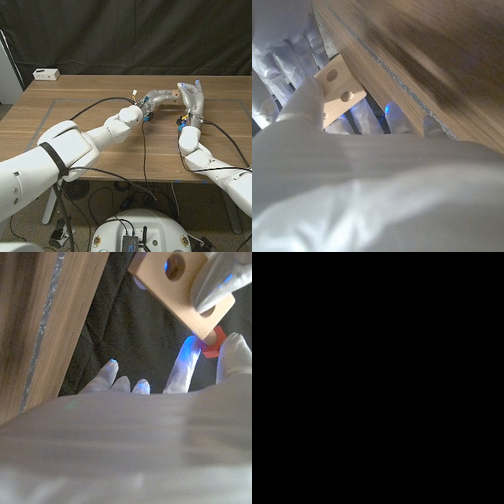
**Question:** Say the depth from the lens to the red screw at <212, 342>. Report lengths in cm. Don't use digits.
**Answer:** eleven centimetres

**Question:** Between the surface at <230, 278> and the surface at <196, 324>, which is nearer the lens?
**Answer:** the surface at <230, 278>

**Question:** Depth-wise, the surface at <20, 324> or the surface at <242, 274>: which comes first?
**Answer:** the surface at <242, 274>

